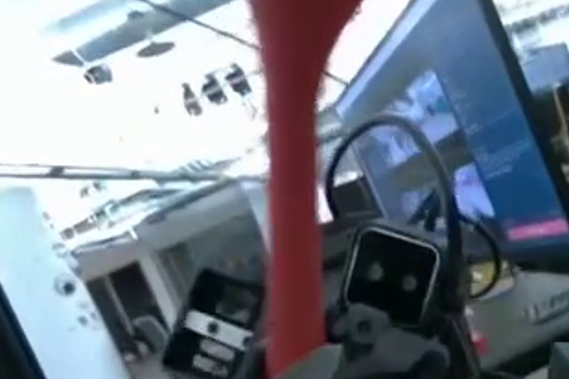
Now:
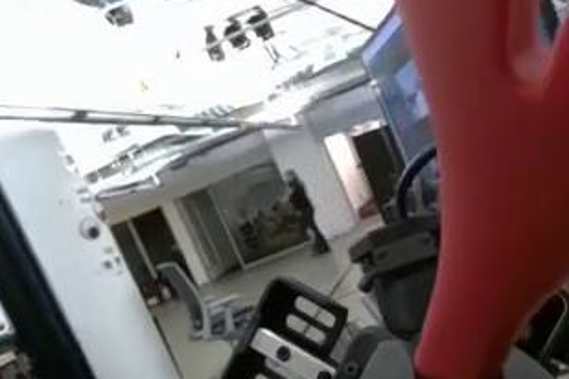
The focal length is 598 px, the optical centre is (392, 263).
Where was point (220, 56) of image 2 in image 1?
[197, 111]
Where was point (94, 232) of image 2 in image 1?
[70, 288]
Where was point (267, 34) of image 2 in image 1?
[245, 89]
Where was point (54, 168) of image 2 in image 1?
[30, 224]
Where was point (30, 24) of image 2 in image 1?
[8, 84]
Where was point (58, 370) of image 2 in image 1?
out of view
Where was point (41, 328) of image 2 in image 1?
out of view
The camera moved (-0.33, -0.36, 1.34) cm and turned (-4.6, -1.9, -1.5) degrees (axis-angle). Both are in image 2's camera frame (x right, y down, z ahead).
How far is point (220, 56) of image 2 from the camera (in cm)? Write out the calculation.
Same point in image 1: (197, 111)
Lens distortion: small
Without the rotation = (197, 111) rotated by (4.6, 1.9, 1.5) degrees = (219, 56)
Disparity in x = 219 − 220 = -1 px, too small to triangulate
Depth by eye ≈ 484.0 cm
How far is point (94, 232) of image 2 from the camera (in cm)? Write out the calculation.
Same point in image 1: (70, 288)
Lens distortion: small
Without the rotation = (70, 288) rotated by (4.6, 1.9, 1.5) degrees = (95, 232)
Disparity in x = 95 − 94 = 1 px, too small to triangulate
Depth by eye ≈ 410.4 cm
